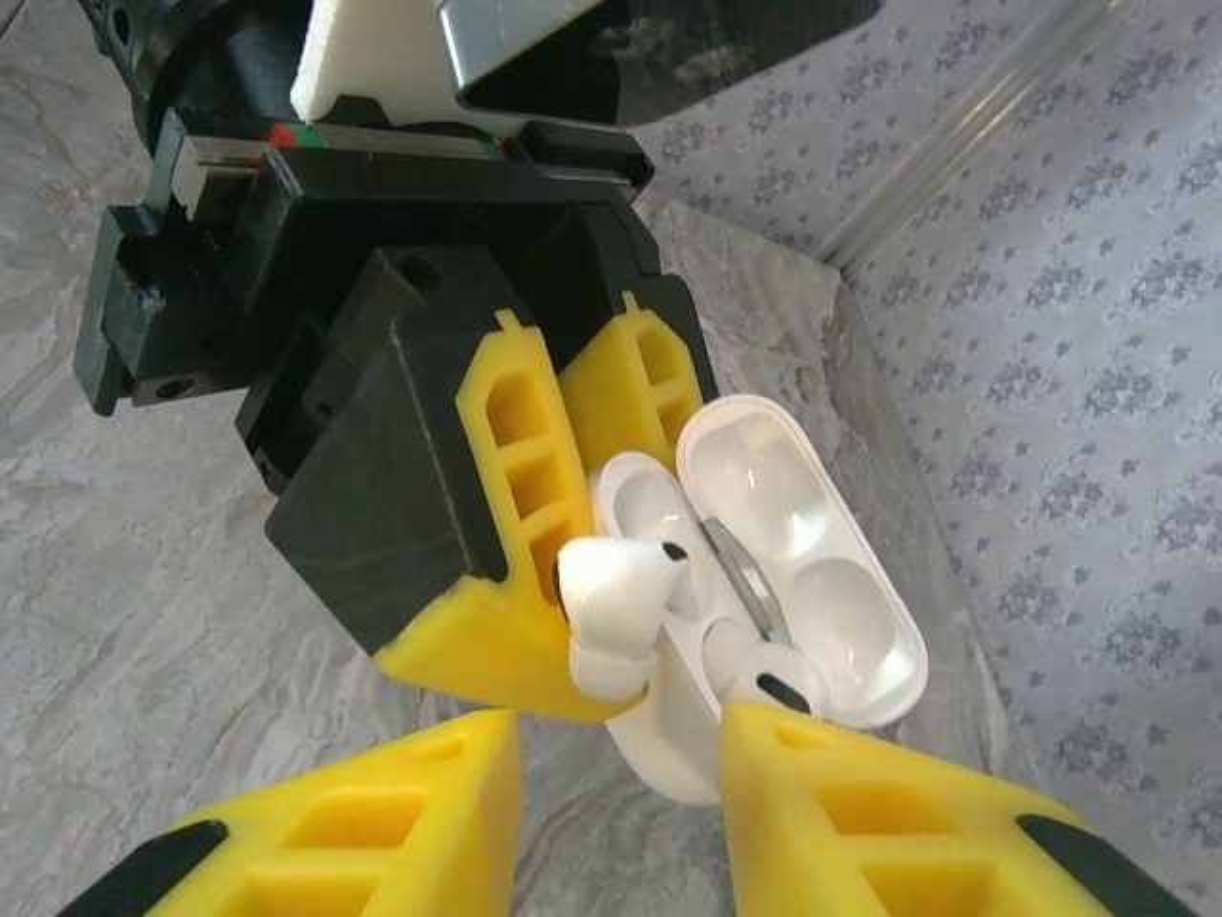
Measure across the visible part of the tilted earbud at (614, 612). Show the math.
Real size ~ 2.1 cm
Edges: (602, 699), (625, 538)
Size in the image = sqrt((625 - 602)**2 + (699 - 538)**2) = 163 px
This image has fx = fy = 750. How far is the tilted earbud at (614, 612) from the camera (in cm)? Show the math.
Depth = focal length * real size / size in the image = 750 * 2.1 / 163 = 9.7 cm
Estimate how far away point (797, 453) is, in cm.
12.2
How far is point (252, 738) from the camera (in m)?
0.30
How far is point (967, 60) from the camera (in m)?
0.67
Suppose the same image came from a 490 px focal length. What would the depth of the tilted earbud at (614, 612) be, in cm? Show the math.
Depth = focal length * real size / size in the image = 490 * 2.1 / 163 = 6.3 cm
